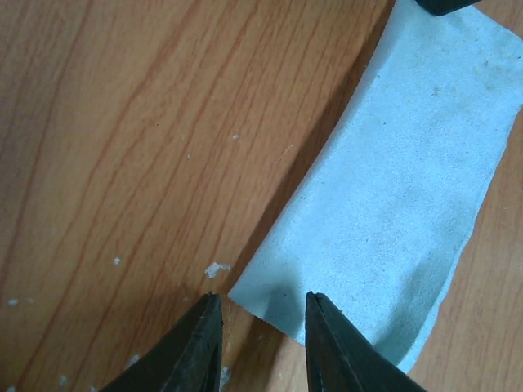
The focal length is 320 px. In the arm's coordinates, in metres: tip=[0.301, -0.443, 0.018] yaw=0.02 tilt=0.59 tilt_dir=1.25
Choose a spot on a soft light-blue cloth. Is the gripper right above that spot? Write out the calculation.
Soft light-blue cloth: at (373, 232)
Where the gripper would land: (260, 311)
Offset right in the image ~ 0.039 m
Offset up in the image ~ 0.023 m
Image right, in the arm's axes = (cos(yaw), sin(yaw)) = (cos(0.02), sin(0.02)) = (1.000, 0.020)
Image up, in the arm's axes = (-sin(yaw), cos(yaw)) = (-0.020, 1.000)
Move = offset right * image right + offset up * image up = 0.039 * (1.000, 0.020) + 0.023 * (-0.020, 1.000) = (0.039, 0.024) m
Goal = tip + move = (0.301, -0.443) + (0.039, 0.024) = (0.340, -0.419) m
Length of the move = sqrt(0.039**2 + 0.024**2) = 0.046 m
Lined up (within 0.02 m)? 0.046 >= 0.02, so no
